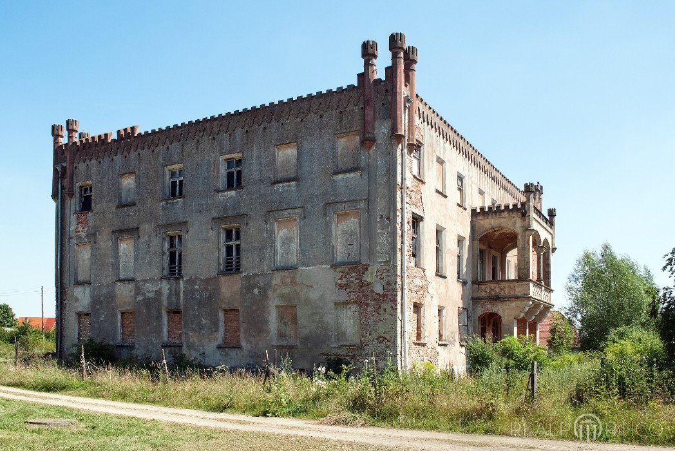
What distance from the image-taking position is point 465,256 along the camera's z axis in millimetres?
27844

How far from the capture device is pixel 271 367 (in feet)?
66.6

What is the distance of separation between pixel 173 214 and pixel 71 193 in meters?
6.48

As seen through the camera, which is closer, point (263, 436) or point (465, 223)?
point (263, 436)

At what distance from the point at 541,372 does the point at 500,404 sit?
461 centimetres

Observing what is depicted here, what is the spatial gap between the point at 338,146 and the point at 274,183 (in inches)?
114

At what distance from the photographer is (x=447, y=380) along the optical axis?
51.3 ft

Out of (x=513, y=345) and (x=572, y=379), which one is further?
(x=513, y=345)

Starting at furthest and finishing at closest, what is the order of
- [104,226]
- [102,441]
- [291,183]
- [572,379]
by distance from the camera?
[104,226], [291,183], [572,379], [102,441]

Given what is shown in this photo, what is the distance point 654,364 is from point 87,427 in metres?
12.3

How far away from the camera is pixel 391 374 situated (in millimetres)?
16000

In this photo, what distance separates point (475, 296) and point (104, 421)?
17.2 meters

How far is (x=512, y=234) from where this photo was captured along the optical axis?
30.1 meters

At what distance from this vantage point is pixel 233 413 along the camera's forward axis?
645 inches

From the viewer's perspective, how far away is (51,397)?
65.4 ft

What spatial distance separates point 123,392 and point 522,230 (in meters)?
16.8

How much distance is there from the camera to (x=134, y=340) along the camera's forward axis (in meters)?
27.1

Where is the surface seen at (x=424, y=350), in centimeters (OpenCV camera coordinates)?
(309, 441, 2314)

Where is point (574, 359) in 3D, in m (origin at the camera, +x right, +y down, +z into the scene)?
(8.56, 4.86, 23.66)

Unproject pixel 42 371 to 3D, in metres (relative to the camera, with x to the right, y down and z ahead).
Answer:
(-10.50, 5.19, 23.27)

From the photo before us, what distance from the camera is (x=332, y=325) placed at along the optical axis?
74.0 ft

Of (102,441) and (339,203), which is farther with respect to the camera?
(339,203)

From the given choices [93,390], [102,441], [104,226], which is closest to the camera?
[102,441]
